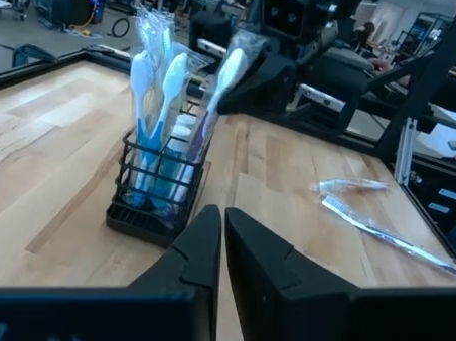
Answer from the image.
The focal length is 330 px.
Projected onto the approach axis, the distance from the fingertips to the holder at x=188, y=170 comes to 17.7 centimetres.
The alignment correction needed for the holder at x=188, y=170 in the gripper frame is 1.5 centimetres to the left and 5.1 centimetres down.
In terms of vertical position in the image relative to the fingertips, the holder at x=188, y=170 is further up.
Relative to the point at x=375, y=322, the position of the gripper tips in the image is higher.
